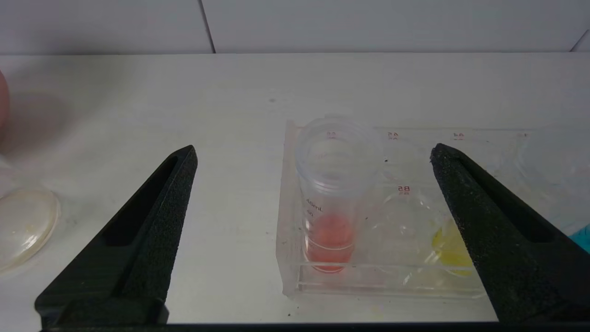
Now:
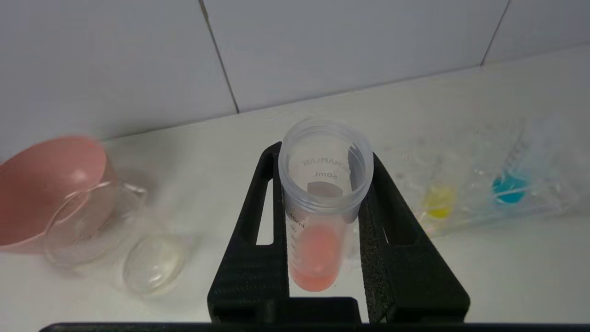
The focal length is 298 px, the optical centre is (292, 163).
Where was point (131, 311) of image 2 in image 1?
out of view
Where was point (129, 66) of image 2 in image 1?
out of view
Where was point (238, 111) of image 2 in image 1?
[214, 51]
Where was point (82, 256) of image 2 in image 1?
out of view
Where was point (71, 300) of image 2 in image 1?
out of view
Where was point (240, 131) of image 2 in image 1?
[205, 74]
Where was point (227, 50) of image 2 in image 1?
out of view
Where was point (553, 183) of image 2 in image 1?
out of view
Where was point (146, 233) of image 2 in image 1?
[27, 182]
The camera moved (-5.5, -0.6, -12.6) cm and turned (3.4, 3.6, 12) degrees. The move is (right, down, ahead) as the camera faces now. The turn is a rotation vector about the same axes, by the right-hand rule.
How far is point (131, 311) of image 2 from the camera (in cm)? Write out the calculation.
Match in image 1: out of view, so can't triangulate
Depth ≈ 30.8 cm
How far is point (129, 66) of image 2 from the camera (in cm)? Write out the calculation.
Match in image 1: out of view, so can't triangulate
Depth ≈ 38.7 cm
